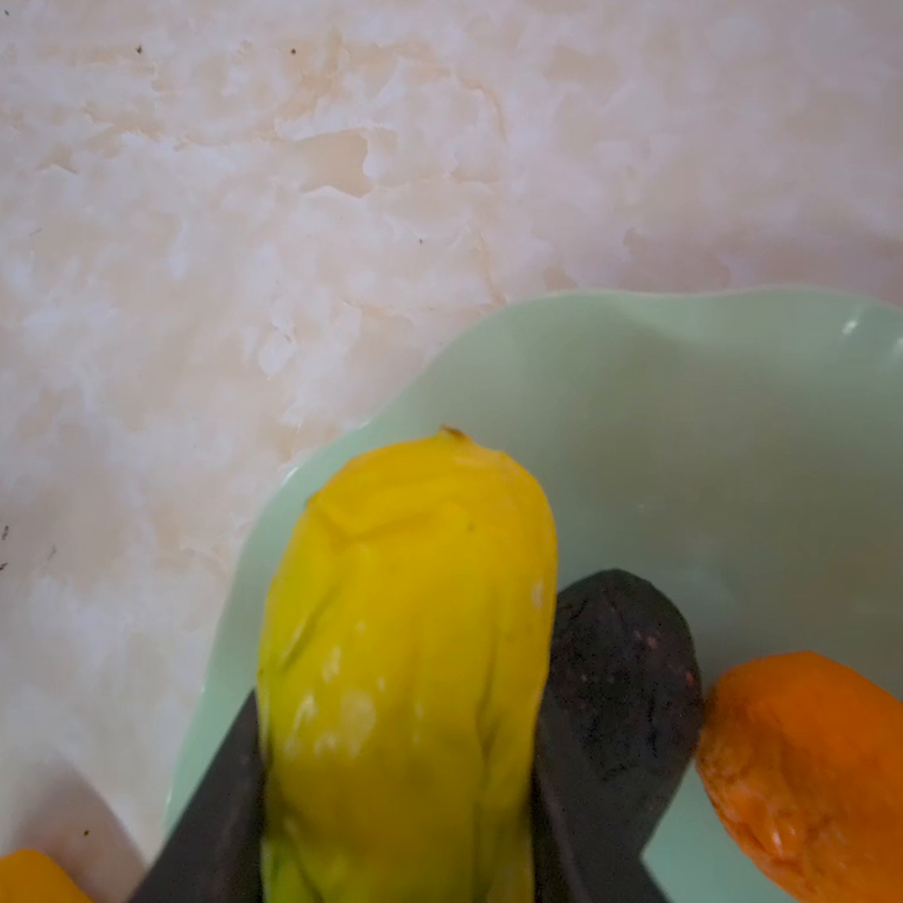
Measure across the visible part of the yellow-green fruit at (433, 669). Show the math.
Actual size ≈ 3.9 cm
Edge pixels: (258, 661), (545, 675)
Size in pixels = √((545 − 258)² + (675 − 661)²) = 287 px
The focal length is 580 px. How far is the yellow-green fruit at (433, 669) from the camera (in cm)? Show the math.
Distance from the camera = focal length × actual size / size in pixels = 580 × 3.9 / 287 = 7.9 cm
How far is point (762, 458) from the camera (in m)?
0.147
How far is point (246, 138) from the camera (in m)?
0.259
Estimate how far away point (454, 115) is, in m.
0.233
